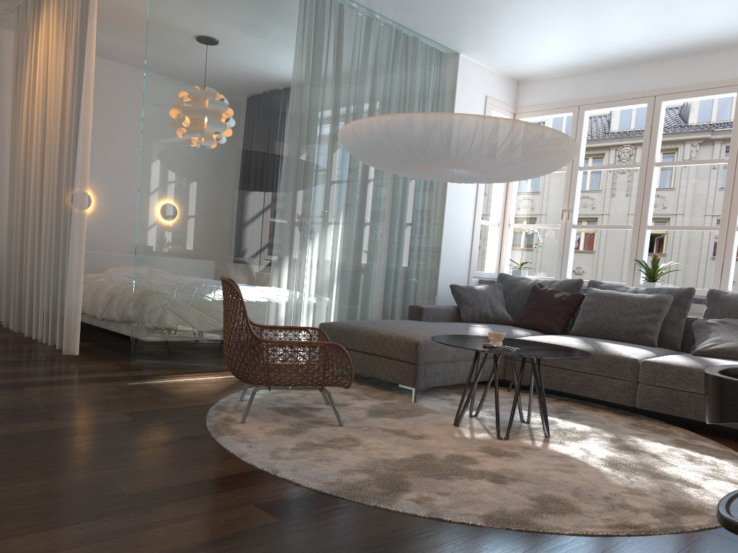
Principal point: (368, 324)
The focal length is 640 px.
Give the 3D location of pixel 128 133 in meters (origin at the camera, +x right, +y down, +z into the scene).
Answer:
(-2.63, -2.09, 6.97)

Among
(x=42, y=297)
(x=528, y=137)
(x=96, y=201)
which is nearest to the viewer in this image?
(x=528, y=137)

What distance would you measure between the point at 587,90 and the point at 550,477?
436cm

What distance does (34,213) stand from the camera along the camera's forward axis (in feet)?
16.4

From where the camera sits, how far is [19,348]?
483 centimetres

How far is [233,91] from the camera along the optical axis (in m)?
4.13

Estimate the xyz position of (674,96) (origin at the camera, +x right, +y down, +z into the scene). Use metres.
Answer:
(2.53, -1.88, 5.27)

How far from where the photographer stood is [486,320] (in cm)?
539

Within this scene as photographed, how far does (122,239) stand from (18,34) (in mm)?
2296

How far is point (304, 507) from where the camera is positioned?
215 centimetres

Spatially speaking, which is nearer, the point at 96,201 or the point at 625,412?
the point at 625,412

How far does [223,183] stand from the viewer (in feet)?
13.7

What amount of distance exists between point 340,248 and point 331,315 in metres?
0.52

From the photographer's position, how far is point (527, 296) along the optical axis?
546 cm

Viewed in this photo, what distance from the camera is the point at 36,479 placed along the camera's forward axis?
2.21 meters

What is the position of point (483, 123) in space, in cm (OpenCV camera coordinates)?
(58, -102, 325)

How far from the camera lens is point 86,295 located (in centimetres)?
514

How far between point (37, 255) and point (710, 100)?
2457 inches

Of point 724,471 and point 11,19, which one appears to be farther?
point 11,19

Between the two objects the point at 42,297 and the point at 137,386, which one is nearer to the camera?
the point at 137,386

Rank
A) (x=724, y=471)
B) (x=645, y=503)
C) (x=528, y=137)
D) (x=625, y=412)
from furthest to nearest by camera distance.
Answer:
(x=625, y=412)
(x=528, y=137)
(x=724, y=471)
(x=645, y=503)

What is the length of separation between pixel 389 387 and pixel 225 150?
76.1 inches

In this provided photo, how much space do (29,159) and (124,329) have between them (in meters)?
1.62
